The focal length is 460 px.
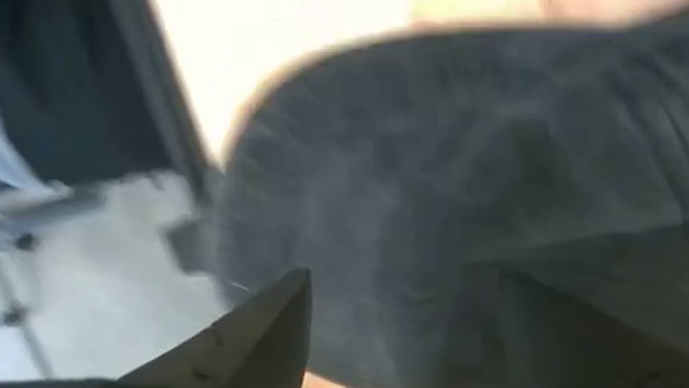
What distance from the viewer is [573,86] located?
13.3cm

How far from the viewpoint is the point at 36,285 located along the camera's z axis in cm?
160.8

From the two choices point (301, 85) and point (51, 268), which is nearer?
point (301, 85)

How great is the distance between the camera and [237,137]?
0.187 meters

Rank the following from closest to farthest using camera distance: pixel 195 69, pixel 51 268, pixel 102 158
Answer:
pixel 195 69
pixel 102 158
pixel 51 268

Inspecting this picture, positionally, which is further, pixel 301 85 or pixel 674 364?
pixel 301 85

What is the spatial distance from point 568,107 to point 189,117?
0.536ft

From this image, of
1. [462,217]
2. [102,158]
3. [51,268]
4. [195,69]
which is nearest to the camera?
[462,217]

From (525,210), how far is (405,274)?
0.152ft

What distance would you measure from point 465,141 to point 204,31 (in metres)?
0.127

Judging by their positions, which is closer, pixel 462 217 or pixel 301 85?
pixel 462 217

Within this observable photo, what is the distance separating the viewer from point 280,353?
7.7 cm

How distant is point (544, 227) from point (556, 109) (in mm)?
37

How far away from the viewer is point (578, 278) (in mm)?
143

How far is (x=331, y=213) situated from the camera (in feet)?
0.557

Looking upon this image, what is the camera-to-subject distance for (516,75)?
0.142 m

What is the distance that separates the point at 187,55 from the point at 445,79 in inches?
4.78

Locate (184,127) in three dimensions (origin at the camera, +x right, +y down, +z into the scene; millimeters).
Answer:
(-76, -31, 221)

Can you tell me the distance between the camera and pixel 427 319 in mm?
160

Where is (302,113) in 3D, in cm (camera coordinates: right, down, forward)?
(-1.6, -3.1, 17.7)

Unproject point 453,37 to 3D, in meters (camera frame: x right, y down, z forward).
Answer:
(0.037, -0.053, 0.154)

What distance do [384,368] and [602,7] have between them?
0.147 meters

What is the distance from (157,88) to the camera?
22.0cm
